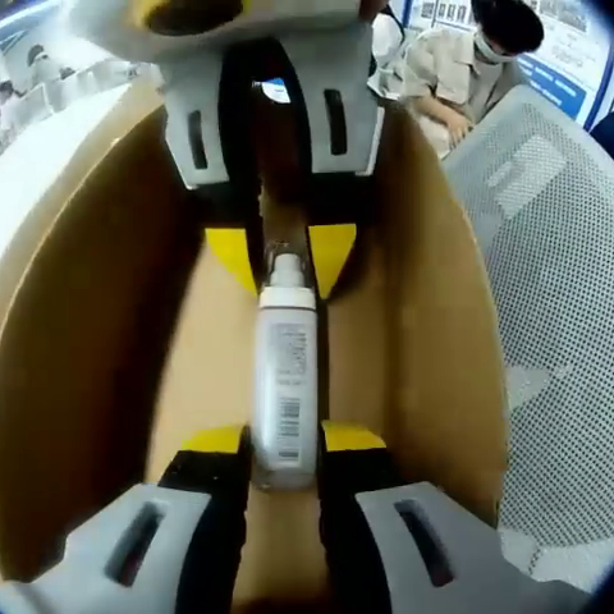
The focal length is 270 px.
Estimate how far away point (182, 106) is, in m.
0.082
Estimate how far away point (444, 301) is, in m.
0.094
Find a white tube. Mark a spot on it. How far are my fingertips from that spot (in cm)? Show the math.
Where the fingertips would meet: pixel (278, 408), depth ~ 12.4 cm
White tube: pixel (283, 427), depth ~ 10.4 cm
Forward = object depth - fingertip depth = 10.4 - 12.4 = -2.0 cm
Right of the fingertips ~ 0.2 cm
Down from the fingertips ~ 0.1 cm
Straight-line distance = sqrt(forward**2 + right**2 + down**2) = sqrt((-2.0)**2 + 0.2**2 + 0.1**2) = 2.0 cm
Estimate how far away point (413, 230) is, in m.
0.129
